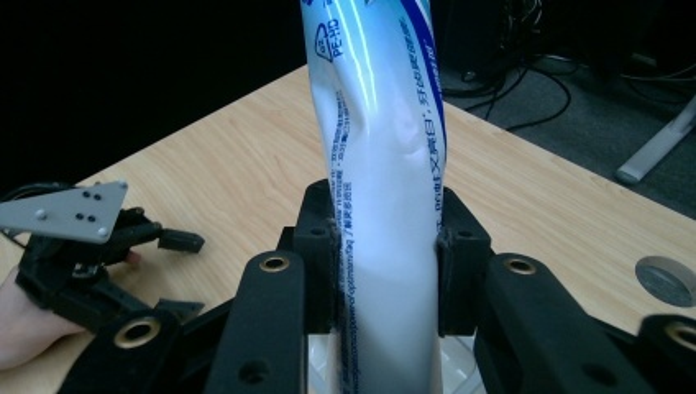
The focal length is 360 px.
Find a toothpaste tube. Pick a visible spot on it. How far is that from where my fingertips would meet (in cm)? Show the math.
Where the fingertips would meet: at (375, 217), depth ≈ 11.2 cm
Toothpaste tube: at (368, 36), depth ≈ 8.1 cm
Forward = object depth - fingertip depth = 8.1 - 11.2 = -3.1 cm
Right of the fingertips ≈ -0.4 cm
Down from the fingertips ≈ -4.3 cm
Total distance = sqrt(forward^2 + right^2 + down^2) = sqrt((-3.1)^2 + (-0.4)^2 + (-4.3)^2) = 5.3 cm
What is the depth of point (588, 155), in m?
1.242
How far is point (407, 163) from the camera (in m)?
0.081
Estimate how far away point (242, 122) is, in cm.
50.0
